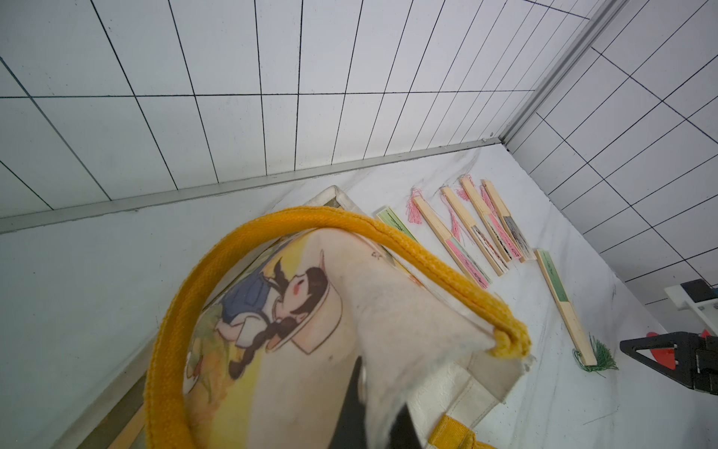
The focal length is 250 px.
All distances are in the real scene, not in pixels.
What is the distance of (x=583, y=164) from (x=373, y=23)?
65.1 cm

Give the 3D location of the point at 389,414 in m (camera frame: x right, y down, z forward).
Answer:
(0.005, 0.047, 0.067)

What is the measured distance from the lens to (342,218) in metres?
0.146

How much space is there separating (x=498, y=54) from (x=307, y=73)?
16.02 inches

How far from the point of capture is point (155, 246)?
330mm

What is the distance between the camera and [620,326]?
511 mm

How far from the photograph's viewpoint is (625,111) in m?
0.578

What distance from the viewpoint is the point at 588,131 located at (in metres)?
0.642

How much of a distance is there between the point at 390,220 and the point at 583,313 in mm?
422

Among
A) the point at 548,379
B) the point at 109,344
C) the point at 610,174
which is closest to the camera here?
the point at 109,344

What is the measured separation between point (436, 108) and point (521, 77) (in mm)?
257

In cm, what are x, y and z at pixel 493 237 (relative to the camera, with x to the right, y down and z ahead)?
(25.5, 2.2, 52.8)

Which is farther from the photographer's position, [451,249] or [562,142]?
[562,142]

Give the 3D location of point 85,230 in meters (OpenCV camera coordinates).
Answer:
(-0.359, 0.005, 0.316)

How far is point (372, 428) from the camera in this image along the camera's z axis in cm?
6.5

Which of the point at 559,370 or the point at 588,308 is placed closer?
the point at 559,370

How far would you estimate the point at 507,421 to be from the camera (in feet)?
1.148

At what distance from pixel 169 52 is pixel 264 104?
0.364 feet

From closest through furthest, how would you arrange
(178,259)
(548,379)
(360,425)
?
1. (360,425)
2. (178,259)
3. (548,379)

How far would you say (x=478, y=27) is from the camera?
43.8 cm

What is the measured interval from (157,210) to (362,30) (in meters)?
0.371

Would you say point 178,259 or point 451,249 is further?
point 451,249

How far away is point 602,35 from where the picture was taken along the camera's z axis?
0.583 m
